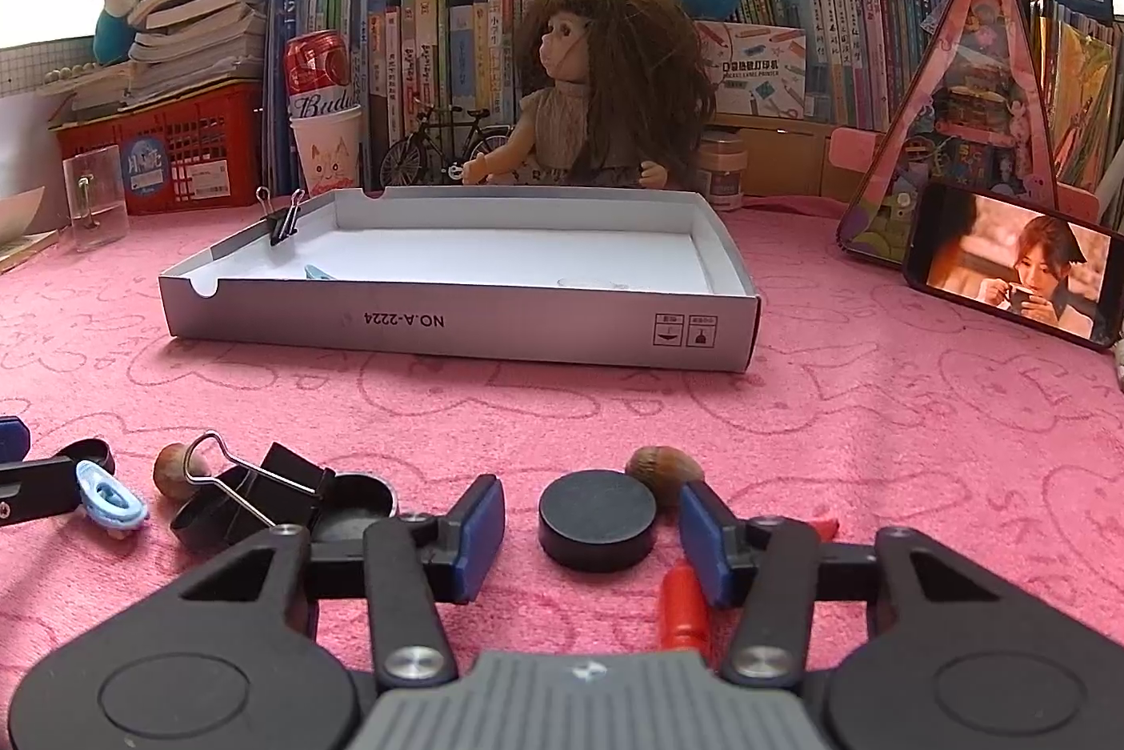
- Calculate the distance from the cardboard tray at 470,327 to the binder clip at 258,491. Give it in cm. Answer in a sentence.
- The distance from the cardboard tray at 470,327 to the binder clip at 258,491 is 12.7 cm.
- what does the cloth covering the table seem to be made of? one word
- Fleece
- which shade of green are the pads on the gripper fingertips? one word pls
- Blue
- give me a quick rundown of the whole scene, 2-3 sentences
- A black gripper with blue finger pads is over a pink patterned cloth, with a black round puck between its fingers and small items like binder clips, a light blue oval piece and a red object nearby. A shallow open box with a white interior sits further back, with a phone showing a video to the right. Behind it are a long-haired doll, a small model bicycle, a red basket of papers and rows of books.
